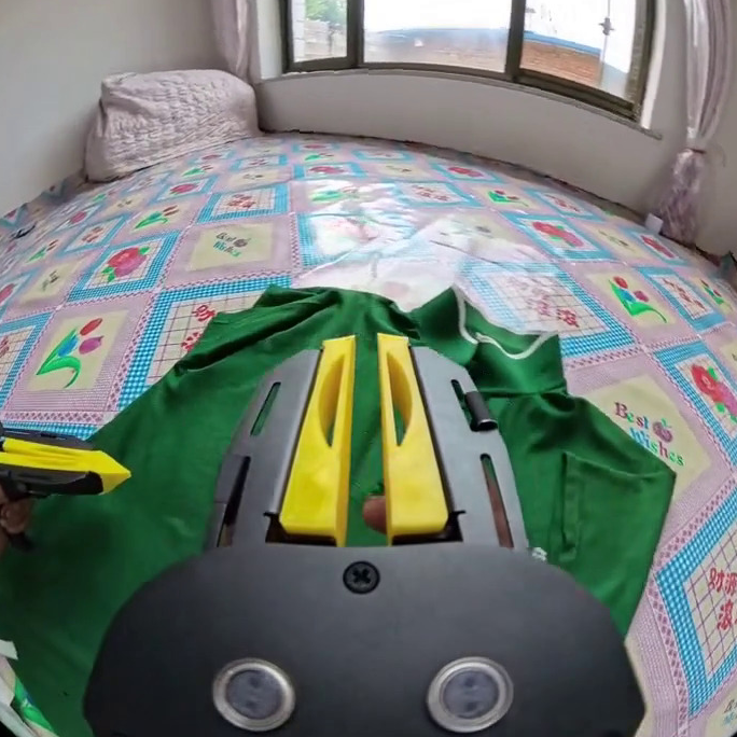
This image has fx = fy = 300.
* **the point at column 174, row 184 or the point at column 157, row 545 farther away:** point at column 174, row 184
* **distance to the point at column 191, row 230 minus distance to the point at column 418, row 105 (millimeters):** -591
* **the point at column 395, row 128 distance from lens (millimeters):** 1384
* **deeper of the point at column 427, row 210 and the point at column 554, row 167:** point at column 554, row 167
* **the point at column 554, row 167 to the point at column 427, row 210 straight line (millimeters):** 1065
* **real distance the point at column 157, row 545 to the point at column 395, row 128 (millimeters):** 1944
